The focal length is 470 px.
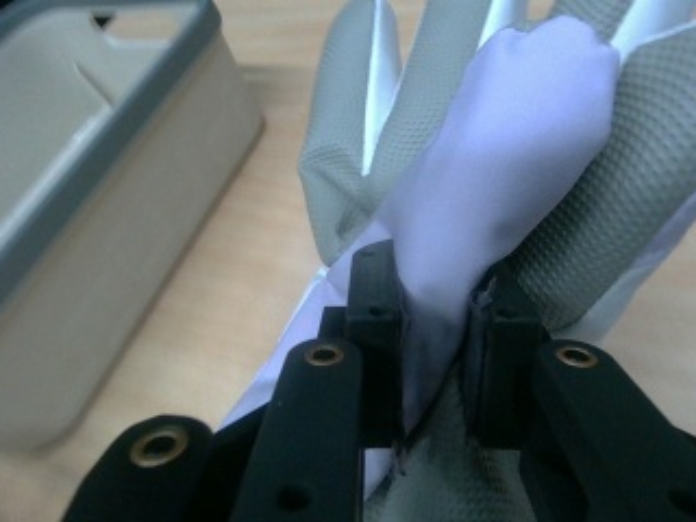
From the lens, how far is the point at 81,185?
21.6 centimetres

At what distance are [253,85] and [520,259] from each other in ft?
1.032

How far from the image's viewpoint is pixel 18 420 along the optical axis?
0.221 m

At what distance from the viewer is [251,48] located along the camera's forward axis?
0.391 meters

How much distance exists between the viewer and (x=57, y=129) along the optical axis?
1.256 feet

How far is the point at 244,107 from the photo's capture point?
0.303 meters

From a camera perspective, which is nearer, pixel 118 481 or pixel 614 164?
pixel 118 481

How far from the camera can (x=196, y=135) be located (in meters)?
0.272

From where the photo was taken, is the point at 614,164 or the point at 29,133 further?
the point at 29,133

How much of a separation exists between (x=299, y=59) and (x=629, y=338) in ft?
0.975

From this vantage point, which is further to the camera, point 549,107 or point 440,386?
point 440,386

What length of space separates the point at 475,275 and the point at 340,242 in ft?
0.172

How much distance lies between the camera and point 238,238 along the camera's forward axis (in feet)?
0.927

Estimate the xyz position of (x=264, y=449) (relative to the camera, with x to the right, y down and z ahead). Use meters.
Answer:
(-0.009, 0.021, 0.053)

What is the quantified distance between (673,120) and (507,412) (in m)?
0.054

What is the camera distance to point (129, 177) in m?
0.238

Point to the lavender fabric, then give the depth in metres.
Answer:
(523,140), 0.071 metres

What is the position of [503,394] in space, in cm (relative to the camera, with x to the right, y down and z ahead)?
(2.5, 2.1, 7.4)
